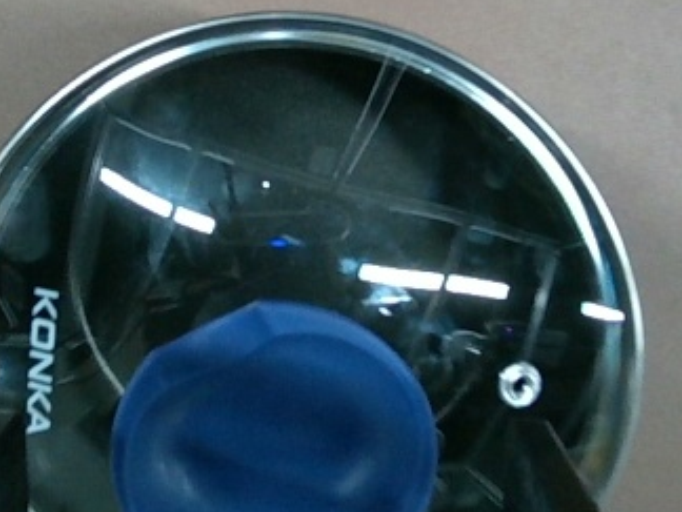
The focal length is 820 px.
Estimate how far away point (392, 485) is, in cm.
15.3
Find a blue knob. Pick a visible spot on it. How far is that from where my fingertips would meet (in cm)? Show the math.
Where the fingertips would meet: pixel (266, 465), depth ≈ 16.4 cm
Blue knob: pixel (268, 464), depth ≈ 15.7 cm
Forward = object depth − fingertip depth = 15.7 − 16.4 = -0.7 cm
Right of the fingertips ≈ 0.1 cm
Down from the fingertips ≈ -0.3 cm
Straight-line distance = √(forward² + right² + down²) = √((-0.7)² + 0.1² + (-0.3)²) = 0.8 cm
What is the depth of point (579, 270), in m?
0.195
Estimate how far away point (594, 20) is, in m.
0.277
